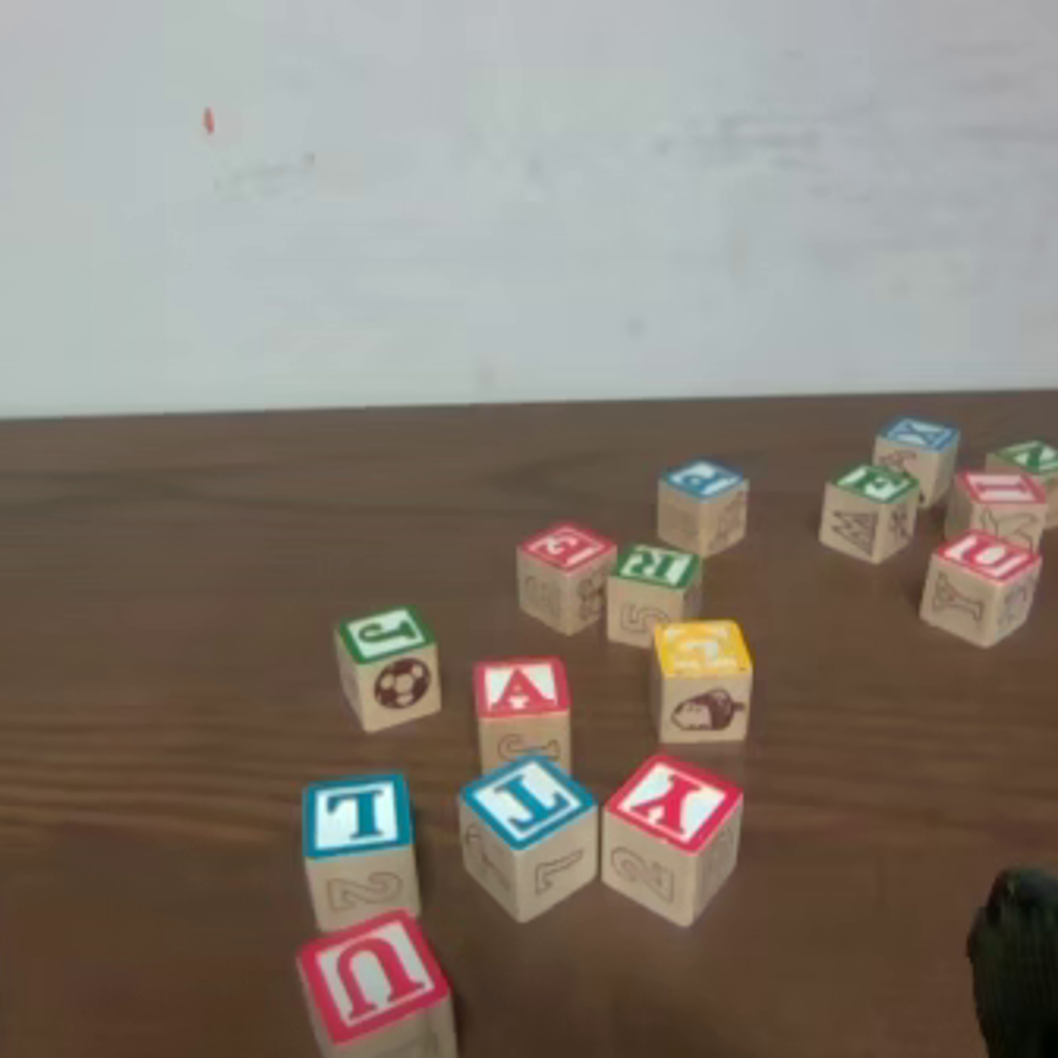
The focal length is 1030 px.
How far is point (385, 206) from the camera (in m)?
0.57
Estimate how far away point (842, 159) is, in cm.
53.8
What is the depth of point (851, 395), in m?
0.60
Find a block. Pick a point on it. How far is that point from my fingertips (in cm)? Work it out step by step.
Where the fingertips would meet: pixel (464, 929), depth ≈ 9.5 cm
Block: pixel (672, 823), depth ≈ 28.1 cm
Ahead = object depth - fingertip depth = 28.1 - 9.5 = 18.6 cm
Right of the fingertips ≈ 5.5 cm
Down from the fingertips ≈ 3.7 cm
Straight-line distance = √(ahead² + right² + down²) = √(18.6² + 5.5² + 3.7²) = 19.7 cm
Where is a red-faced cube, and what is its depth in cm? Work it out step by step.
Position in the image: (980, 568)
Edges: (930, 571), (1029, 604)
Span in the image = √((1029 - 930)² + (604 - 571)²) = 104 px
Physical span ≈ 3.8 cm
Depth = focal length × physical span / span in the image = 1030 × 3.8 / 104 = 37.6 cm
